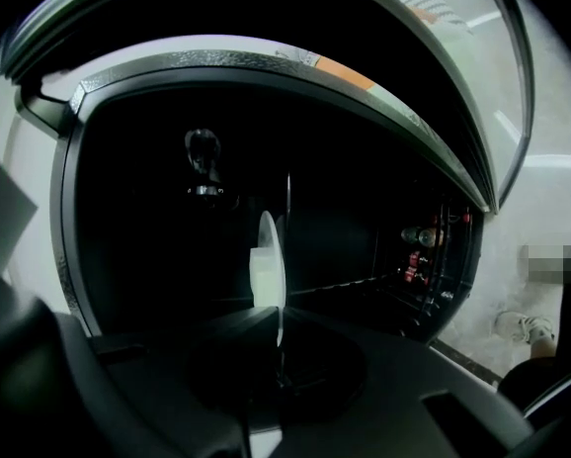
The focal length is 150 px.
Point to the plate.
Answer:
(269,262)

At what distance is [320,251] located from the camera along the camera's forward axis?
42.4 cm

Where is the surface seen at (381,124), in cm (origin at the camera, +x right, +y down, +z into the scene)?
(7.5, -8.3, 9.2)

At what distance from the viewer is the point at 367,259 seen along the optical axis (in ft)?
1.562

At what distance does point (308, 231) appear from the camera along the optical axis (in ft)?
1.328

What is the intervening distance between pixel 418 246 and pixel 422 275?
0.339 ft

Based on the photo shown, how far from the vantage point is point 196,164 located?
9.9cm

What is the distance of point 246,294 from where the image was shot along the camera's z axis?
14.60 inches

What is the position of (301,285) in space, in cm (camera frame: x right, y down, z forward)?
(4.9, 16.9, 42.8)

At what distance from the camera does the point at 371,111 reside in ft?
0.272

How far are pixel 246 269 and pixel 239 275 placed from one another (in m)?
0.024

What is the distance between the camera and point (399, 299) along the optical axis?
0.371 meters

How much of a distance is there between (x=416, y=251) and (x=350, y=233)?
10.90 inches

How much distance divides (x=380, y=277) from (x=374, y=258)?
0.333 feet

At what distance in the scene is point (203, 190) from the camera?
111 millimetres
